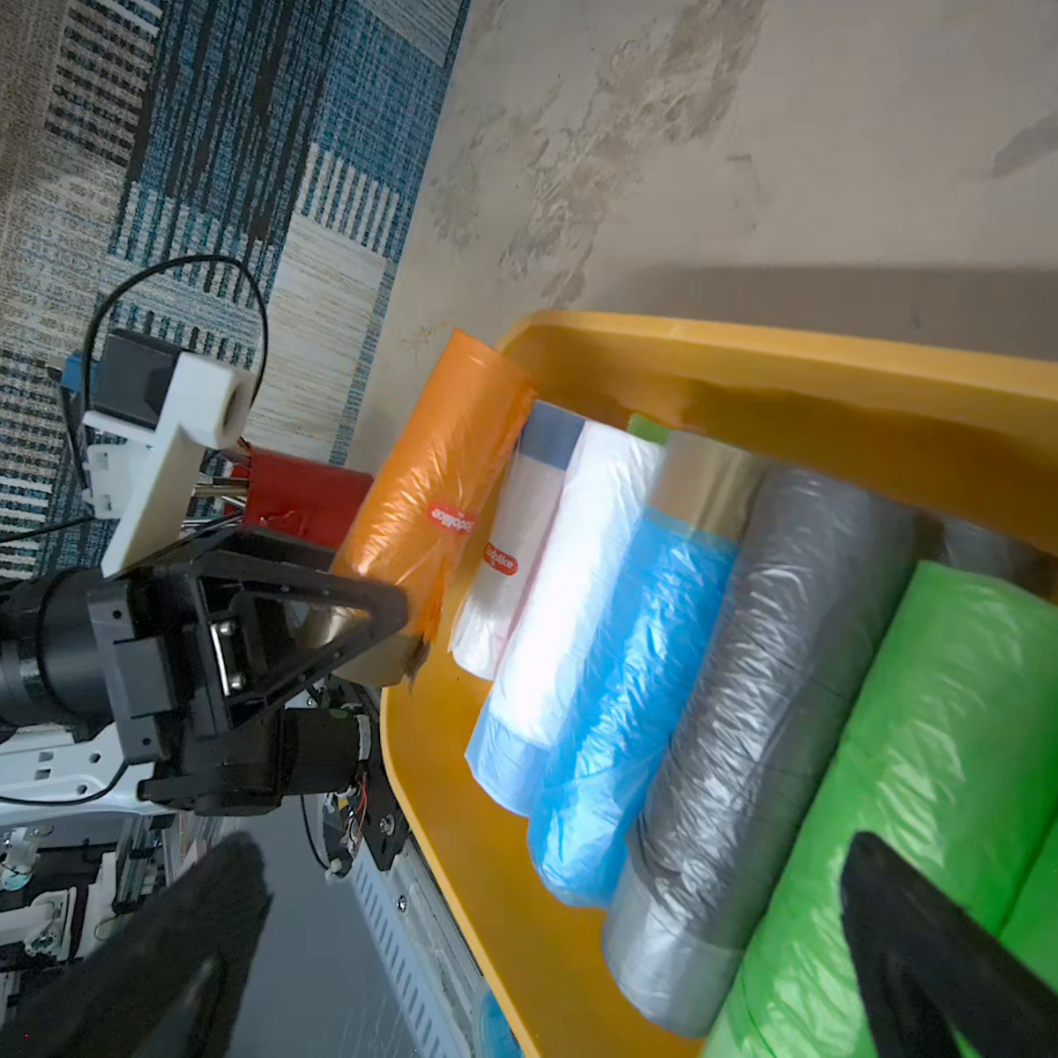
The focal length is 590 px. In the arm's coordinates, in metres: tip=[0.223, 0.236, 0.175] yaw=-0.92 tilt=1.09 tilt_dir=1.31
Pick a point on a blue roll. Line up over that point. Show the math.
Blue roll: pixel (668, 592)
Where the gripper would land: (812, 819)
Gap right in the image: about -0.037 m
Gap up in the image: about 0.060 m
Image right, in the arm's axes = (cos(yaw), sin(yaw)) = (cos(-0.92), sin(-0.92)) = (0.606, -0.796)
Image up, in the arm's axes = (-sin(yaw), cos(yaw)) = (0.796, 0.606)
Move = gap right * image right + gap up * image up = -0.037 * (0.606, -0.796) + 0.060 * (0.796, 0.606) = (0.025, 0.066) m
Target = tip + move = (0.223, 0.236) + (0.025, 0.066) = (0.248, 0.302) m
Distance to move = sqrt(0.025^2 + 0.066^2) = 0.071 m
Lined up before moving (within 0.02 m)? 0.071 >= 0.02, so no
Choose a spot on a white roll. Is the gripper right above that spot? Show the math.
White roll: pixel (615, 460)
Where the gripper would land: (812, 819)
Gap right in the image: about -0.060 m
Gap up in the image: about 0.111 m
Image right, in the arm's axes = (cos(yaw), sin(yaw)) = (cos(-0.92), sin(-0.92)) = (0.606, -0.796)
Image up, in the arm's axes = (-sin(yaw), cos(yaw)) = (0.796, 0.606)
Move = gap right * image right + gap up * image up = -0.060 * (0.606, -0.796) + 0.111 * (0.796, 0.606) = (0.052, 0.115) m
Target = tip + move = (0.223, 0.236) + (0.052, 0.115) = (0.275, 0.351) m
Distance to move = sqrt(0.052^2 + 0.115^2) = 0.126 m
Lined up (within 0.02 m)? 0.126 >= 0.02, so no
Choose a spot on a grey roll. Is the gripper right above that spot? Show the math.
Grey roll: pixel (821, 575)
Where the gripper would land: (812, 819)
Gap right in the image: about 0.012 m
Gap up in the image: about 0.056 m
Image right, in the arm's axes = (cos(yaw), sin(yaw)) = (cos(-0.92), sin(-0.92)) = (0.606, -0.796)
Image up, in the arm's axes = (-sin(yaw), cos(yaw)) = (0.796, 0.606)
Move = gap right * image right + gap up * image up = 0.012 * (0.606, -0.796) + 0.056 * (0.796, 0.606) = (0.052, 0.024) m
Target = tip + move = (0.223, 0.236) + (0.052, 0.024) = (0.275, 0.260) m
Distance to move = sqrt(0.052^2 + 0.024^2) = 0.057 m
Lined up (within 0.02 m)? 0.057 >= 0.02, so no
